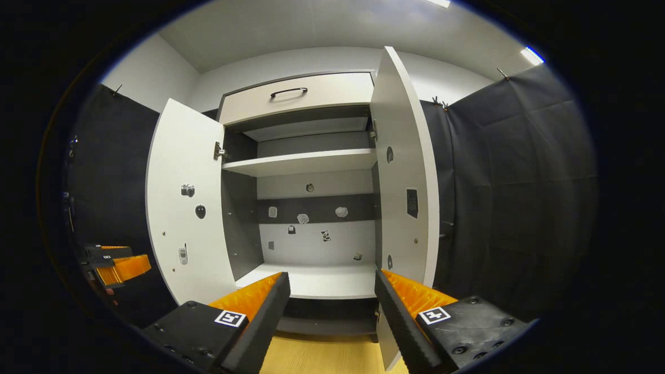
### Can you estimate how far point x=218, y=122 is from point x=216, y=195? (Unit: cm) Format: JSON
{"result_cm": 25}

### Tell me how far into the scene point x=347, y=291 sits, measured from the camera. (Unit: cm) Format: JSON
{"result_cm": 42}

### Camera-to-point x=397, y=91 range? (Unit: cm) Format: JSON
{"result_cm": 20}

### In terms of distance to the camera, which is greater: point x=373, y=135 or point x=242, y=247? Format: JSON
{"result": "point x=242, y=247"}

### what is distance of point x=218, y=122 to the camera
(Unit: cm) Format: JSON
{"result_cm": 39}

